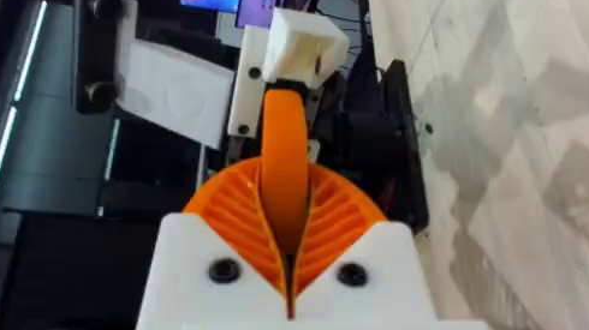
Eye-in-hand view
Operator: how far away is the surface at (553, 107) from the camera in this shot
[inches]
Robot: Roughly 11.2 inches.
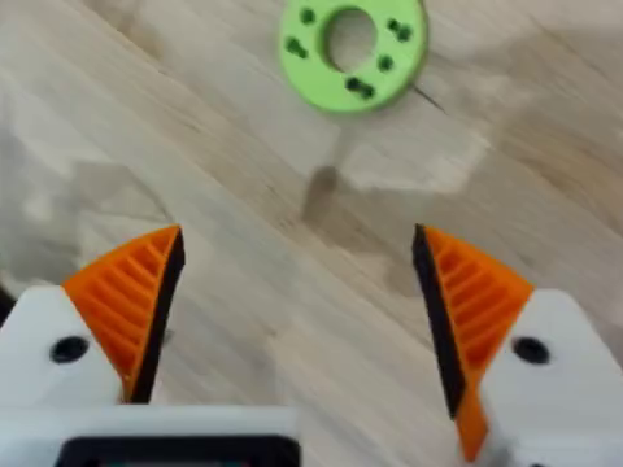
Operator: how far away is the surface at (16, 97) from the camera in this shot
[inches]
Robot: Roughly 15.9 inches.
